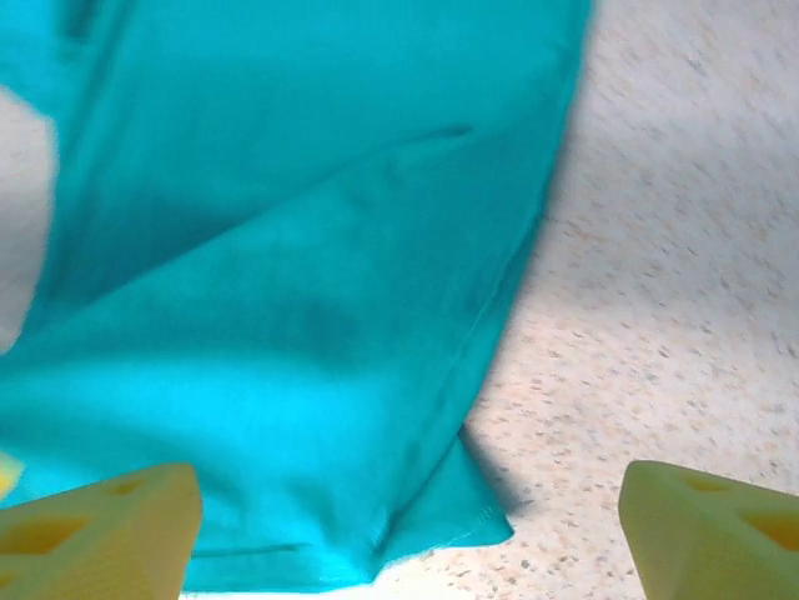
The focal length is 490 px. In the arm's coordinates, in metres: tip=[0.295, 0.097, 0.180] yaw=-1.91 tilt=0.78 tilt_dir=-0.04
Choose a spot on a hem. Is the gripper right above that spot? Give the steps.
Hem: pixel (482, 535)
Spot straight below the gripper: (501, 458)
Gap right in the image ≈ -0.010 m
Gap up in the image ≈ -0.035 m
Image right, in the arm's axes = (cos(yaw), sin(yaw)) = (cos(-1.91), sin(-1.91)) = (-0.333, -0.943)
Image up, in the arm's axes = (-sin(yaw), cos(yaw)) = (0.943, -0.333)
Move = gap right · image right + gap up · image up = -0.010 · (-0.333, -0.943) + (-0.035) · (0.943, -0.333) = (-0.030, 0.021) m
Target = tip + move = (0.295, 0.097) + (-0.030, 0.021) = (0.265, 0.118) m
Length of the move = √((-0.030)² + 0.021²) = 0.037 m
Lined up (within 0.02 m)? 0.037 ≥ 0.02, so no
